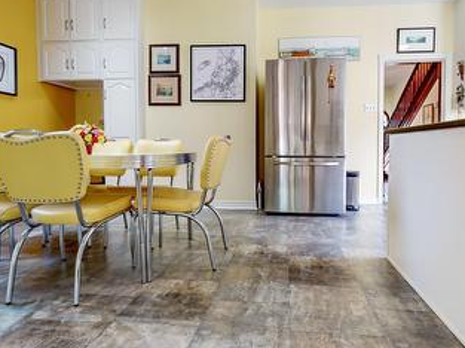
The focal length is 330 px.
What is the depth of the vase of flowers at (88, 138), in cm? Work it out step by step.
Edges: (71, 126), (92, 153)
Actual size ≈ 21.7 cm
Size in the image = √((92 − 71)² + (153 − 126)²) = 34 px
Depth = focal length × actual size / size in the image = 330 × 21.7 / 34 = 210.6 cm
